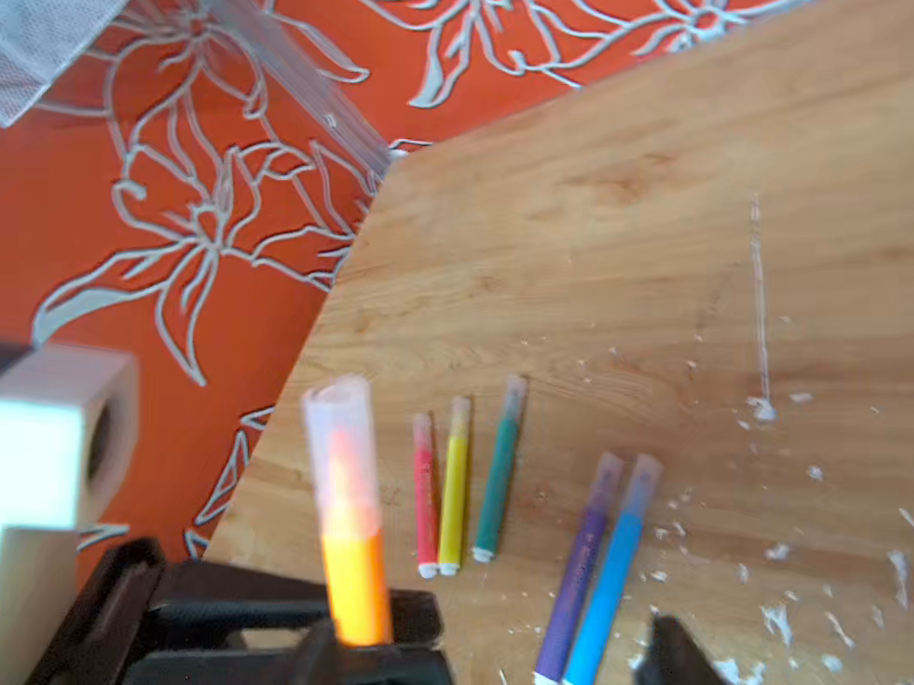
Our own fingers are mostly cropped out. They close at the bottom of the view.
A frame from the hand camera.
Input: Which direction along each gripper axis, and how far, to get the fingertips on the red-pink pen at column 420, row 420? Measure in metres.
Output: left 0.062 m / down 0.217 m / forward 0.359 m
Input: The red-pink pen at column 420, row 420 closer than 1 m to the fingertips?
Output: yes
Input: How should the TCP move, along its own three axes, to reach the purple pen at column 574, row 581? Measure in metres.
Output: right 0.051 m / down 0.202 m / forward 0.183 m
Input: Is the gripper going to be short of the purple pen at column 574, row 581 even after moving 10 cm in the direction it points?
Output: yes
